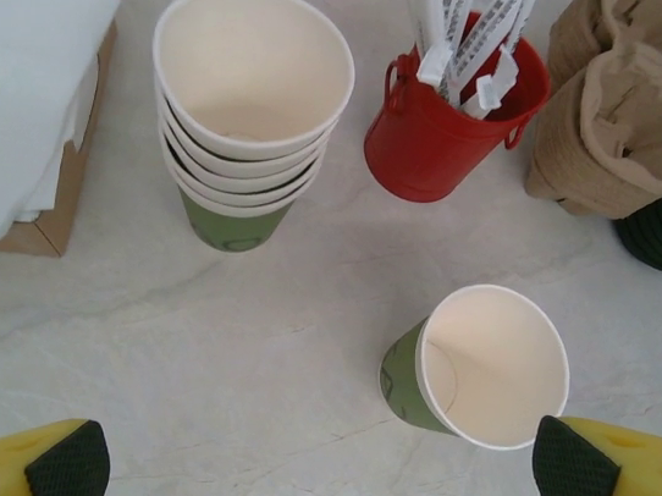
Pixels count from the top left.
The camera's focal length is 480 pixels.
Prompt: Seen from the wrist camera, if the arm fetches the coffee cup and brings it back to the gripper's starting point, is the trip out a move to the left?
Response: No.

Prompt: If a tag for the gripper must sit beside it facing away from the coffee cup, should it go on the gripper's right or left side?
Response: Left.

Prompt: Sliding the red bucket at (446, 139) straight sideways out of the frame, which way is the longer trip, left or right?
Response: Left.

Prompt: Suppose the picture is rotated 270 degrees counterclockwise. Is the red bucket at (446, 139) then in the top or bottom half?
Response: Bottom.

